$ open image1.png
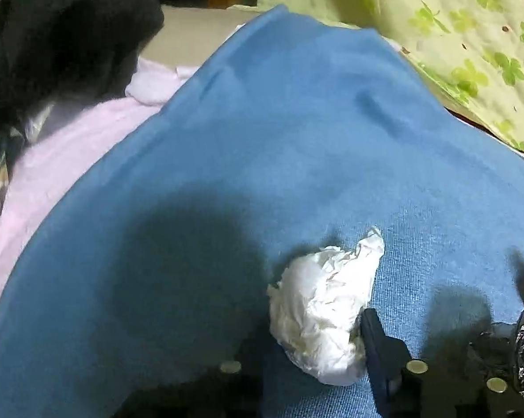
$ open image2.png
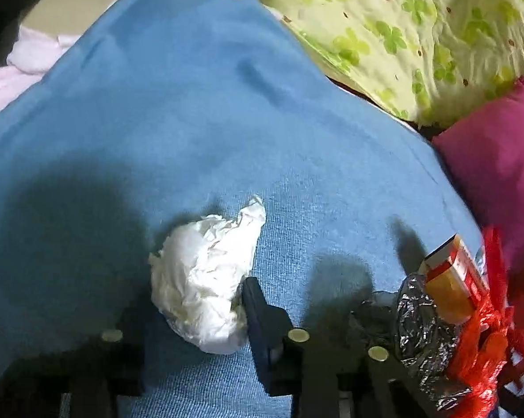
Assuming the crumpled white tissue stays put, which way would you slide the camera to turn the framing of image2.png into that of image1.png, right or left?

Left

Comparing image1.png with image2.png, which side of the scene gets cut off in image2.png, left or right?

Left

